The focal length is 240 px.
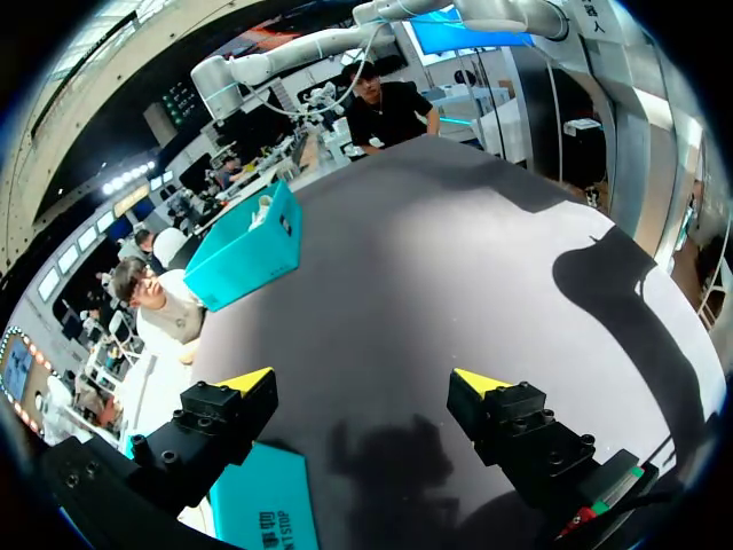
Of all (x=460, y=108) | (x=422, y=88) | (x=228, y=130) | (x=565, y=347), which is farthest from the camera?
(x=422, y=88)

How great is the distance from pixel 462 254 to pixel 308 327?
289 mm

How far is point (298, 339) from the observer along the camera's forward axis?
39.7 centimetres

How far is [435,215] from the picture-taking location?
487mm

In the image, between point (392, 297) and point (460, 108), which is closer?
point (392, 297)

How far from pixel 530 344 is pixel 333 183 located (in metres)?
0.863

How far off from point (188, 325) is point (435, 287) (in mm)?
1280

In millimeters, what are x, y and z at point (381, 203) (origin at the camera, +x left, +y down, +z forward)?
(-47, -204, 618)

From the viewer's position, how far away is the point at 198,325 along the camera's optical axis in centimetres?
112.1

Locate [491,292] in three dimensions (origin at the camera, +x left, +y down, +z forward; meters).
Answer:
(-0.181, 0.017, 0.311)

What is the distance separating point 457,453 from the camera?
0.192m

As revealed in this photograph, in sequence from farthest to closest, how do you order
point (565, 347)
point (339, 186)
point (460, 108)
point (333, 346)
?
point (460, 108), point (339, 186), point (333, 346), point (565, 347)

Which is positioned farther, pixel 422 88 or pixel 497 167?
pixel 422 88

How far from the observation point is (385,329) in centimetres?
34.5

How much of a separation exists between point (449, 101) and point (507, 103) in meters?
0.596

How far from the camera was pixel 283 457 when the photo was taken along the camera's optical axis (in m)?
0.211

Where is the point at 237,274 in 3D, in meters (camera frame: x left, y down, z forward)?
(0.306, -0.015, 0.530)

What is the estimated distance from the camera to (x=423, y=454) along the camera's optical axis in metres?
0.205

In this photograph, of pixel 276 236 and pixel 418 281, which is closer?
pixel 418 281

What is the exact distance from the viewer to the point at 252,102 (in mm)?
4076

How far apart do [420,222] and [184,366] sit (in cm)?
129.8

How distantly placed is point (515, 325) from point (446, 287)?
0.406 ft

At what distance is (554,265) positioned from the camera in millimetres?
287
